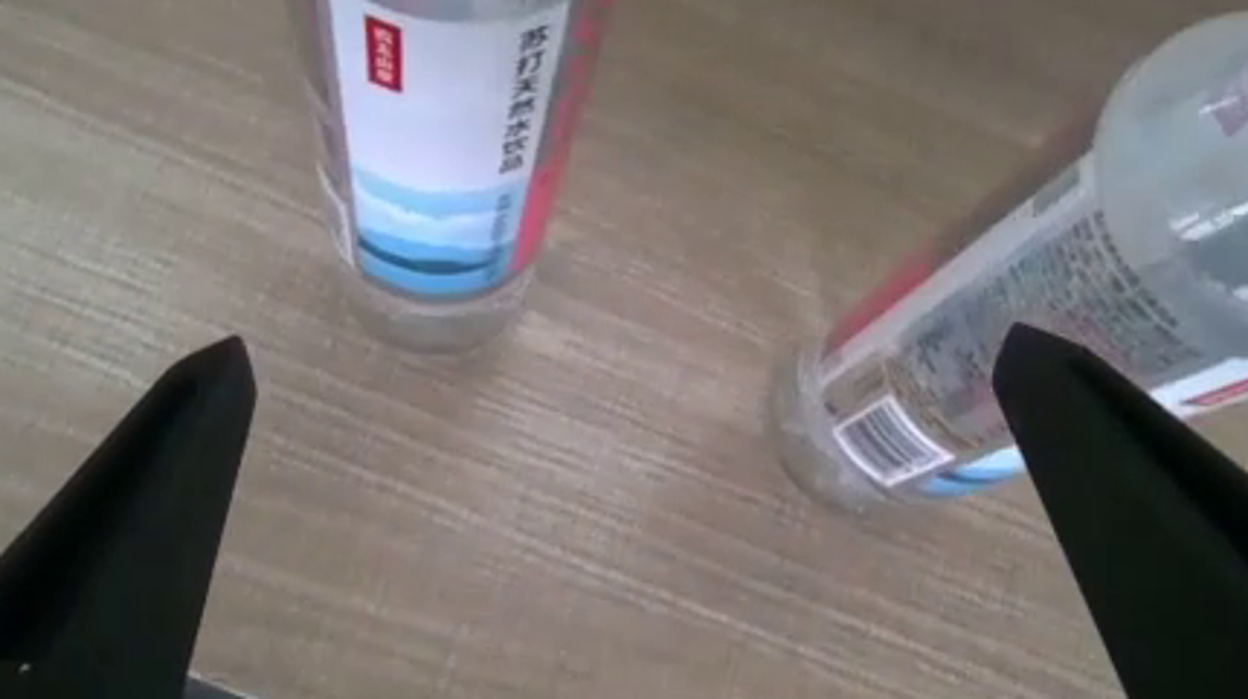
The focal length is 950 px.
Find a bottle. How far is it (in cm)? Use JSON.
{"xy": [1229, 236], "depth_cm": 13.6}
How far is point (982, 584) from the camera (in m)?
0.293
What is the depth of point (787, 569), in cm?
28.5
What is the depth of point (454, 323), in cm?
25.8
